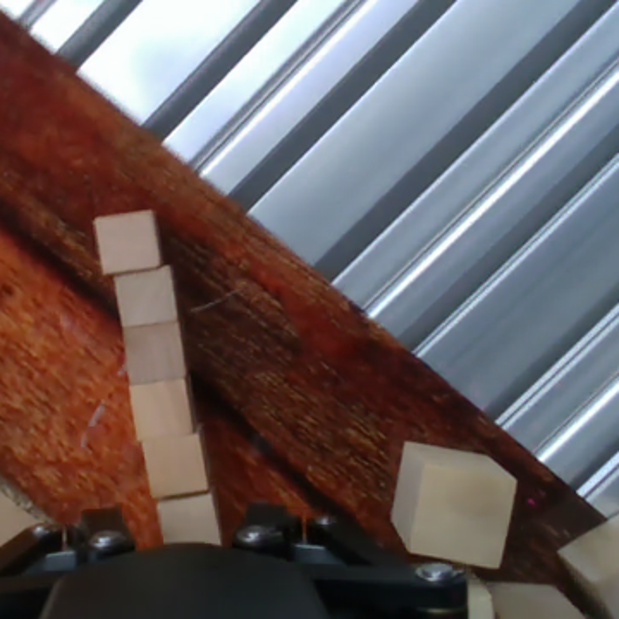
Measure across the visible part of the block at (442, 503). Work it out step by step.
Real span ≈ 3.7 cm
Edges: (396, 495), (509, 515)
Span in pixels = √((509 - 396)² + (515 - 495)²) = 115 px
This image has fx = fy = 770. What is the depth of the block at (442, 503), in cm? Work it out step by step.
Depth = focal length × real span / span in pixels = 770 × 3.7 / 115 = 24.8 cm
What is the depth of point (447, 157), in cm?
27.6
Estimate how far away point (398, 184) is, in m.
0.278
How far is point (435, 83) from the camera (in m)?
0.275
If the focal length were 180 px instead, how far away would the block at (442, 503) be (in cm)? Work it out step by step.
Depth = focal length × real span / span in pixels = 180 × 3.7 / 115 = 5.8 cm
